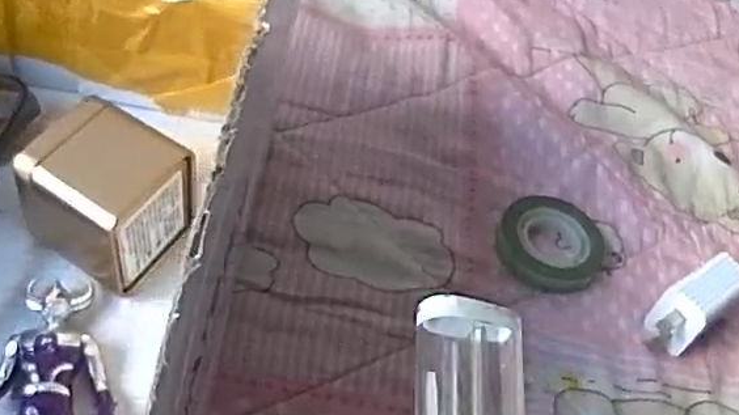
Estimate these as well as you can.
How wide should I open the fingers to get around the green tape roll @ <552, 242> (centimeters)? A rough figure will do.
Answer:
about 5 centimeters
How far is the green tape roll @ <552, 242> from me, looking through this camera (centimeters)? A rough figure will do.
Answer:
about 36 centimeters
